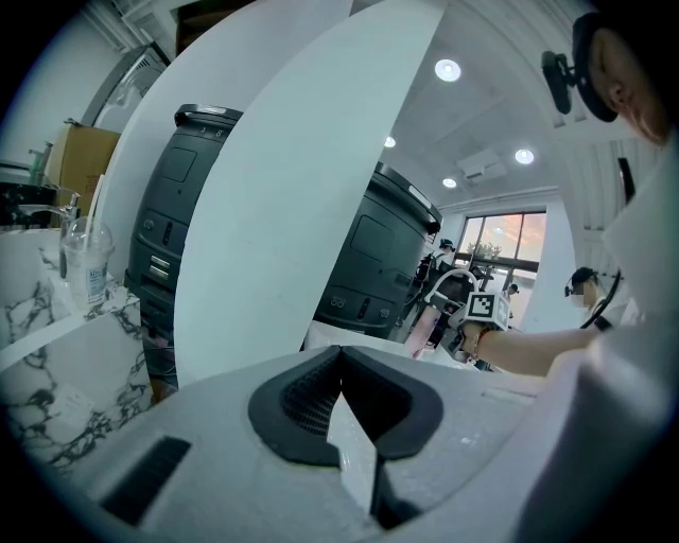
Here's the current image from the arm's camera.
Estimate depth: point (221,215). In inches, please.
7
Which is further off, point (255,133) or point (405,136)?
point (405,136)
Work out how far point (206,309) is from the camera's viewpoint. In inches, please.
8
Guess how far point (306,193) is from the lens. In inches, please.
8
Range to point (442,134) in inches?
132
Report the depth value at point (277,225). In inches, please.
8
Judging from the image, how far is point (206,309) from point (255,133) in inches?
10
